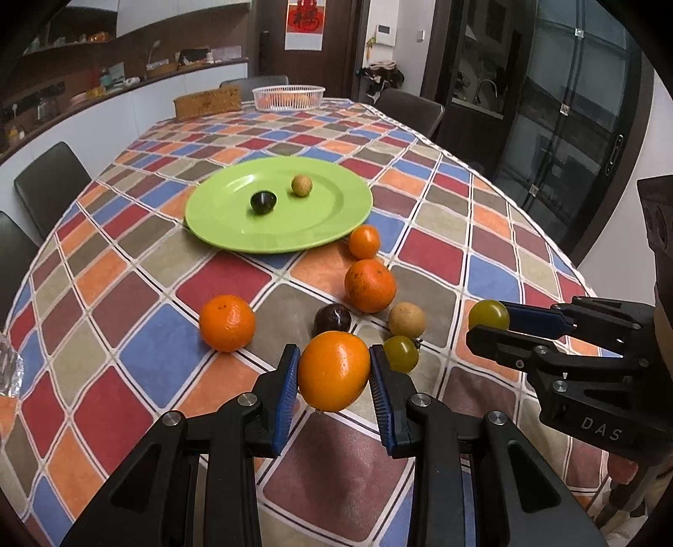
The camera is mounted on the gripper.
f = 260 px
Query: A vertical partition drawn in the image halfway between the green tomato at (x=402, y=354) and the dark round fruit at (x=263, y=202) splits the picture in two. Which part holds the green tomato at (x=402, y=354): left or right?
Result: right
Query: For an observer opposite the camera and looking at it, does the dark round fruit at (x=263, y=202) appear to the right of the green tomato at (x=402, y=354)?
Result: yes
